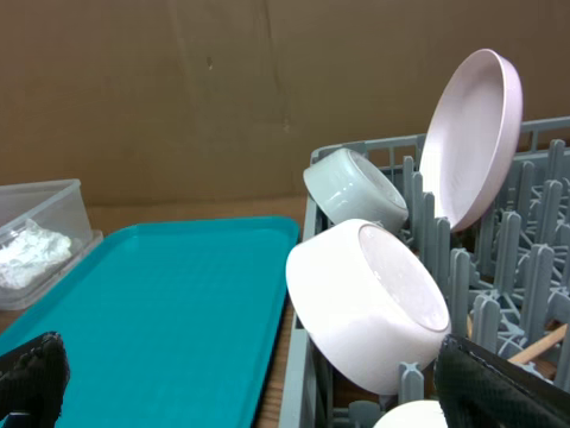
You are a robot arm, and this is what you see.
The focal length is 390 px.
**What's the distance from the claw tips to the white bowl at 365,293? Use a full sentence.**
Distance from the claw tips to the white bowl at 365,293 is estimated at 140 millimeters.

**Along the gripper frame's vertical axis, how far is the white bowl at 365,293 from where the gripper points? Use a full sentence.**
For the arm to point straight at the white bowl at 365,293, its up/down shift in gripper coordinates is 61 millimeters down.

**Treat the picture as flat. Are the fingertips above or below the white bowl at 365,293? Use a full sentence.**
In the picture, the fingertips are below the white bowl at 365,293.

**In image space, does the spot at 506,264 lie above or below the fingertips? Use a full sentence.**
In the photo, the spot at 506,264 is above the fingertips.

